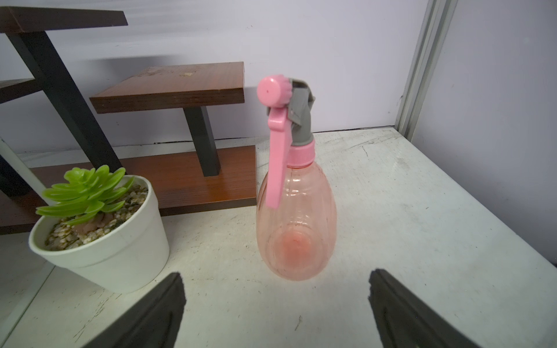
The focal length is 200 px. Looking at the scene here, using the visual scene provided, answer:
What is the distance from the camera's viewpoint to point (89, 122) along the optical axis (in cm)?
27.5

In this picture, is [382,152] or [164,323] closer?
[164,323]

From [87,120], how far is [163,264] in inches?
8.61

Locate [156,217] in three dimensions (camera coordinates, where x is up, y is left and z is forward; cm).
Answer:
(-4.6, 12.4, 20.3)

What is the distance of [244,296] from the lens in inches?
7.83

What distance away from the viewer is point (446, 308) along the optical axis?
0.596 ft

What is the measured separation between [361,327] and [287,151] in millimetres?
166

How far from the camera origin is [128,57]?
1.231ft

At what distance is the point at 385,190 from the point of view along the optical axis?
0.307 meters

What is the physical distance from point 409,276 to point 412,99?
0.358 m

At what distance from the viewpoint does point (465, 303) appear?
0.604ft

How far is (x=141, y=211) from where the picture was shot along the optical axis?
176 mm

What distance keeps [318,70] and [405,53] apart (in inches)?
6.91

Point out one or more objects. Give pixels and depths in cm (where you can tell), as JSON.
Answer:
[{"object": "potted succulent", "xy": [102, 238], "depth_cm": 15.4}, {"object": "pink spray bottle", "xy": [296, 217]}]

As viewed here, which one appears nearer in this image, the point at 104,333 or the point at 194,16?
the point at 104,333

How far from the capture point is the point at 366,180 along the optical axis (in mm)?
327

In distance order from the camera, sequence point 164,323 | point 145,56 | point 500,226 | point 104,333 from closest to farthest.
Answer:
1. point 104,333
2. point 164,323
3. point 500,226
4. point 145,56

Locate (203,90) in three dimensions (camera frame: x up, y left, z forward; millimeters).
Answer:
(74, 73, 196)
